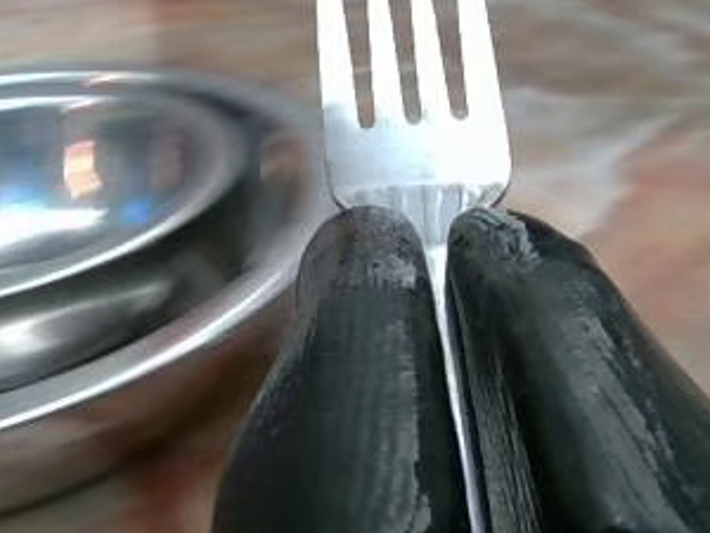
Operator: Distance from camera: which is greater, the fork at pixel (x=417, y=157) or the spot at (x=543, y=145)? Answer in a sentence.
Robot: The spot at (x=543, y=145) is more distant.
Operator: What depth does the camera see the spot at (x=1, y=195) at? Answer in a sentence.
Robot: It's 243mm away.
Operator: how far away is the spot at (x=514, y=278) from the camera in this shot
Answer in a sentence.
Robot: That's 77mm.
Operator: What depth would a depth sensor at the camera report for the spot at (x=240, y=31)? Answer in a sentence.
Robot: The depth is 478mm.
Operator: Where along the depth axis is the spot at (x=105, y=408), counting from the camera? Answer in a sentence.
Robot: The spot at (x=105, y=408) sits about 151mm away.
